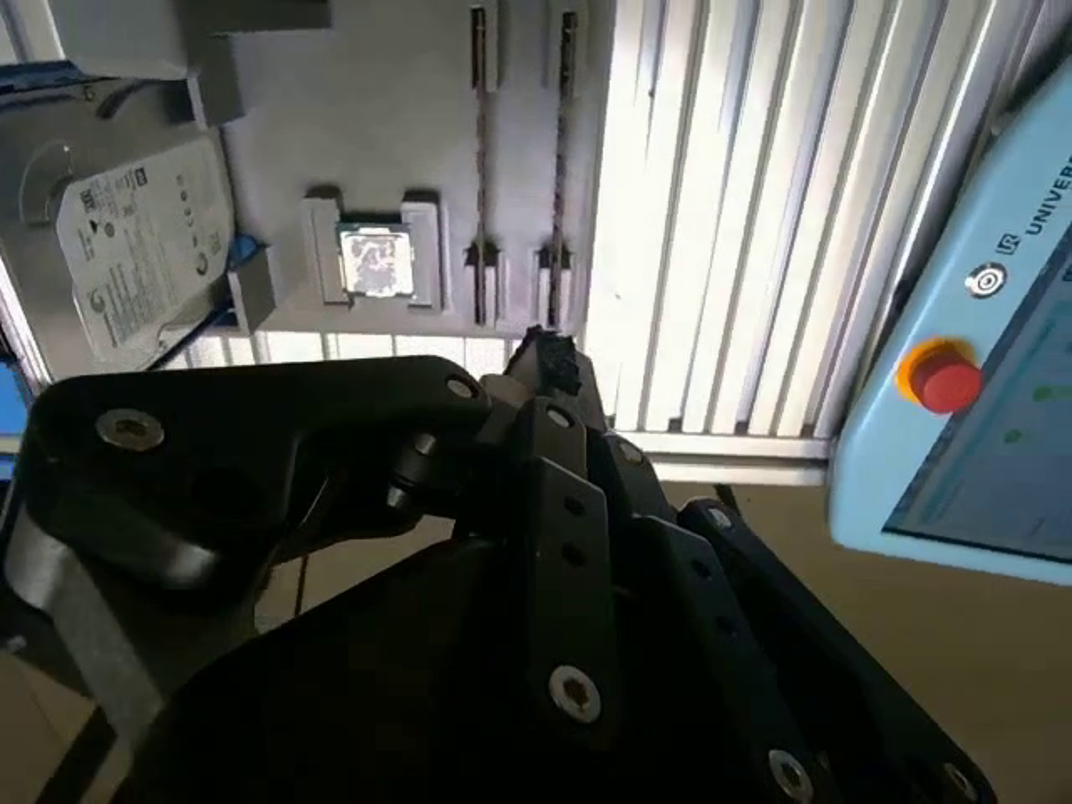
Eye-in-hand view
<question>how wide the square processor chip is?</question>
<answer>approx. 35 mm</answer>
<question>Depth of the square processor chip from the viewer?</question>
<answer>approx. 321 mm</answer>
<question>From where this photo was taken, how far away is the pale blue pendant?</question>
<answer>approx. 351 mm</answer>
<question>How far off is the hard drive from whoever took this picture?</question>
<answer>approx. 242 mm</answer>
